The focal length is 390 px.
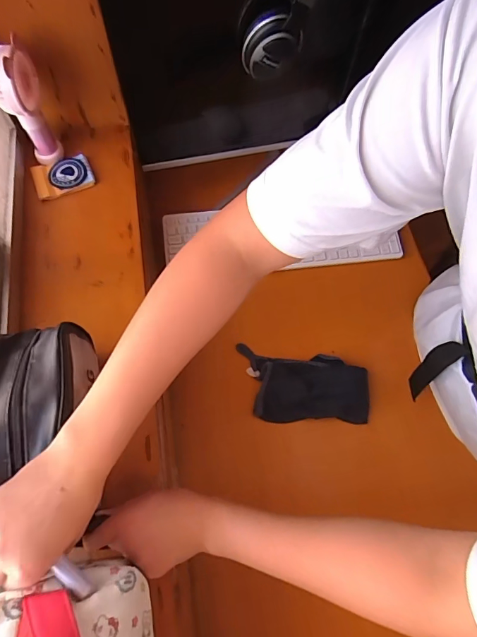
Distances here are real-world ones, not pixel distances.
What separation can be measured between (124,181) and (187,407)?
1.228 feet

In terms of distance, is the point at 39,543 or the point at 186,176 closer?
the point at 39,543

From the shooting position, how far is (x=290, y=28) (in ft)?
1.61

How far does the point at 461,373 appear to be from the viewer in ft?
1.59

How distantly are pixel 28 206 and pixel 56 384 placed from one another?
0.37m

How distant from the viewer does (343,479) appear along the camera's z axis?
1.974 ft

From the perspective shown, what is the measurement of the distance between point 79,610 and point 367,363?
0.52 m

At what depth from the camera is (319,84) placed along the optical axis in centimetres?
84.2

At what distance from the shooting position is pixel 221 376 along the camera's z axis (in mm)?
638

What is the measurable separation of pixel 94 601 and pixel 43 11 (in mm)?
671

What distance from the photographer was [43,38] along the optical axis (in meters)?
0.54

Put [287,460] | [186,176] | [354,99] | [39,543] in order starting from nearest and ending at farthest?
[354,99] → [39,543] → [287,460] → [186,176]

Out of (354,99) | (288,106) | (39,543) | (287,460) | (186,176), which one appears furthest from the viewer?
(288,106)

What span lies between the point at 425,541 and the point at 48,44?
0.74m

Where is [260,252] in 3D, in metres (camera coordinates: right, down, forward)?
(0.019, -0.057, 0.341)

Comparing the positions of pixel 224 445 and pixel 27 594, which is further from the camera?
pixel 224 445

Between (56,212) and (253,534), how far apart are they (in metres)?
0.53

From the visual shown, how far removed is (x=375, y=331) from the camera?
0.67 m

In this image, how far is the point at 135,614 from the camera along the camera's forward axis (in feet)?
1.11

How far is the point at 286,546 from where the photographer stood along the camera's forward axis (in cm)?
35.8

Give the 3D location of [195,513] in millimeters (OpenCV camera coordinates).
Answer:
(-44, 199, 403)

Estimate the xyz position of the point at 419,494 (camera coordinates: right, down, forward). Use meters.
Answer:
(0.270, 0.263, 0.589)

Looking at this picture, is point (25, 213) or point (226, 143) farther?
point (226, 143)
